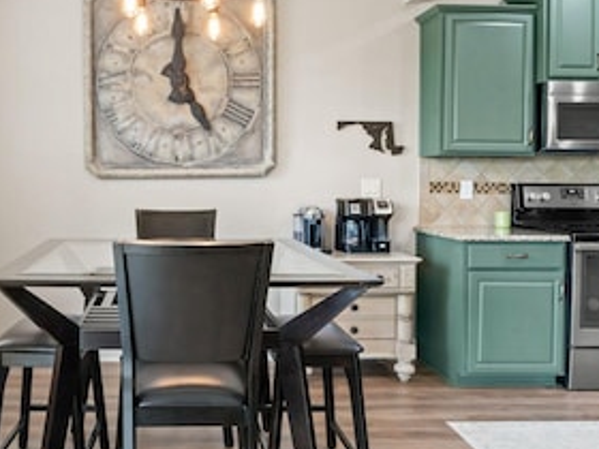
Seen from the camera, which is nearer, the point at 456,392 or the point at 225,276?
the point at 225,276

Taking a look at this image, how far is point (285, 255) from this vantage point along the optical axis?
2.75m

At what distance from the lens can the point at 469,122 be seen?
4318 mm

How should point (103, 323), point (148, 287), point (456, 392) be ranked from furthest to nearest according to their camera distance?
point (456, 392) → point (103, 323) → point (148, 287)

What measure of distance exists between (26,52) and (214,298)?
295 centimetres

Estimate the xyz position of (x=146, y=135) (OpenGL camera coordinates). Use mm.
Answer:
(-953, 551, -4225)

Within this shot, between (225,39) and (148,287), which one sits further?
(225,39)

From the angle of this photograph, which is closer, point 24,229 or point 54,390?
point 54,390

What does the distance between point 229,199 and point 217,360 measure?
2.49 m

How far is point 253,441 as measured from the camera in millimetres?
1916

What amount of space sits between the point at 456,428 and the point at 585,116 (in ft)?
6.59

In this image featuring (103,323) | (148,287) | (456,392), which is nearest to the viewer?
(148,287)

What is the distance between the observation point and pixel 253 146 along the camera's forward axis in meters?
4.36

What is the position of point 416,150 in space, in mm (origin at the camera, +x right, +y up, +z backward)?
(713, 474, -4616)

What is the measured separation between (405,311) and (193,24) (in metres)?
2.12

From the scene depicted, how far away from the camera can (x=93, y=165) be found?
418 cm

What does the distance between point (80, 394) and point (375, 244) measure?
230cm

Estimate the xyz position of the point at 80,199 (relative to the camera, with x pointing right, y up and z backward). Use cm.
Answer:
(-137, 15, -422)

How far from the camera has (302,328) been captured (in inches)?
91.6

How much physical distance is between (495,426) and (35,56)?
129 inches

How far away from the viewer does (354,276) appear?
89.8 inches

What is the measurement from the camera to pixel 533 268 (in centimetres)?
417

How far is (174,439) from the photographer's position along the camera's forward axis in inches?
123
